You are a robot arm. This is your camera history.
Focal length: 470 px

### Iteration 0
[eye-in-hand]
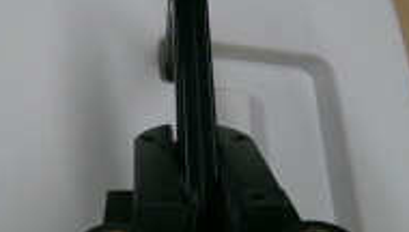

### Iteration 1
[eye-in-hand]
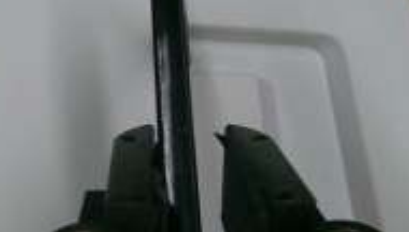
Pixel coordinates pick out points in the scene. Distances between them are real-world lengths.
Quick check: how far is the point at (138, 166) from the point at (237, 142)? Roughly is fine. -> Around 2 cm.
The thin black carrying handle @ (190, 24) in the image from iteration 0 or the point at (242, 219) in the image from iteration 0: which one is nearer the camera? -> The point at (242, 219) in the image from iteration 0 is closer to the camera.
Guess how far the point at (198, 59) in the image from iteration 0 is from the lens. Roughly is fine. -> The point at (198, 59) in the image from iteration 0 sits about 10 cm away.
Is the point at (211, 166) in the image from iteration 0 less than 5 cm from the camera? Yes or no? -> no
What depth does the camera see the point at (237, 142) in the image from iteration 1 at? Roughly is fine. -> Maybe 9 cm.
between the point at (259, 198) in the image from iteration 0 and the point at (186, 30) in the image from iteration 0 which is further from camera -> The point at (186, 30) in the image from iteration 0 is the farther one.
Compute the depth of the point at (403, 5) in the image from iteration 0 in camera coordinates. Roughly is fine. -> It's about 42 cm away.
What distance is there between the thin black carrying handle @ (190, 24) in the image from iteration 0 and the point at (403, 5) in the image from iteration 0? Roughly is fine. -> Close to 36 cm.
